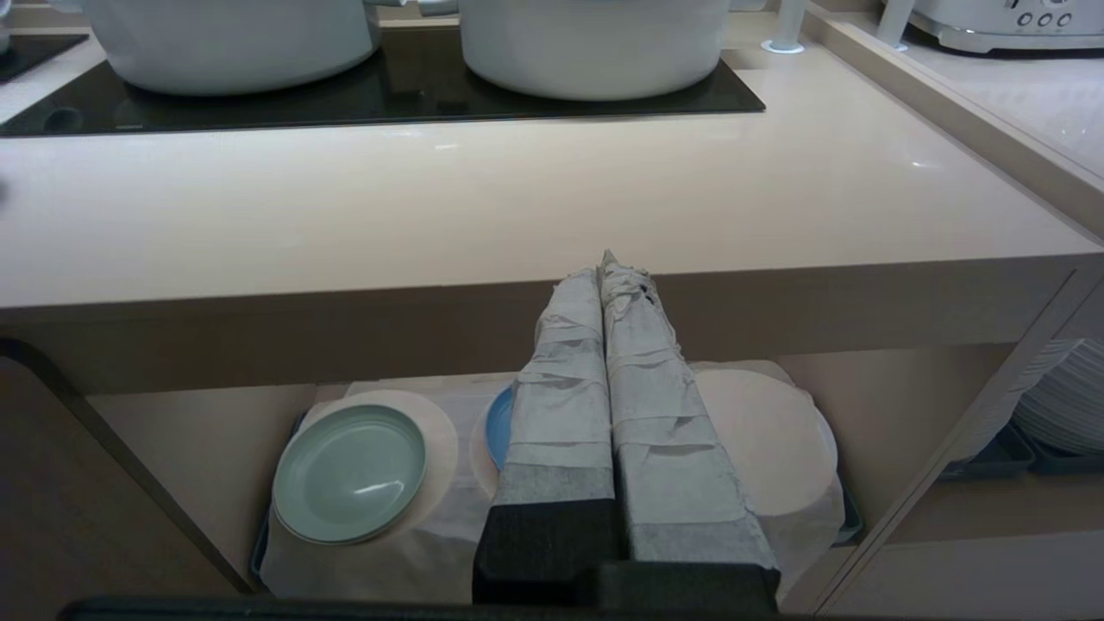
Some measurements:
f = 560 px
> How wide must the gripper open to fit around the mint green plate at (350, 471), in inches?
7.3 in
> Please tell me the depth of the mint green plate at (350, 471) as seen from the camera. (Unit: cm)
72.2 cm
